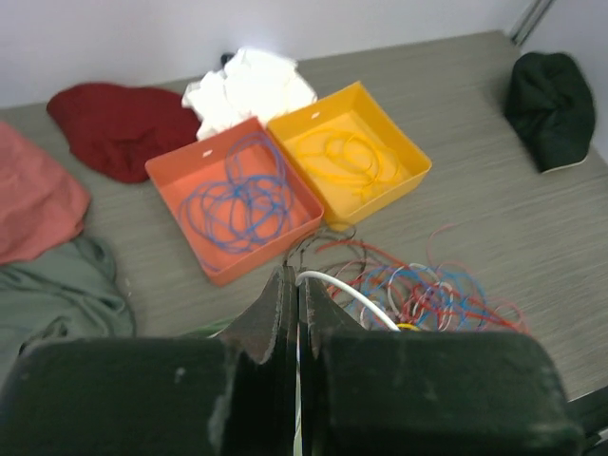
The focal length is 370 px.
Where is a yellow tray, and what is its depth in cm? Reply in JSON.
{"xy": [349, 111], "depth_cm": 67.9}
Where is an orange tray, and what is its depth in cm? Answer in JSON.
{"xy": [178, 171], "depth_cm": 57.2}
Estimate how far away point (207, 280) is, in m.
0.523
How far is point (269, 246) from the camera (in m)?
0.495
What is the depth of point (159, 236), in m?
0.547
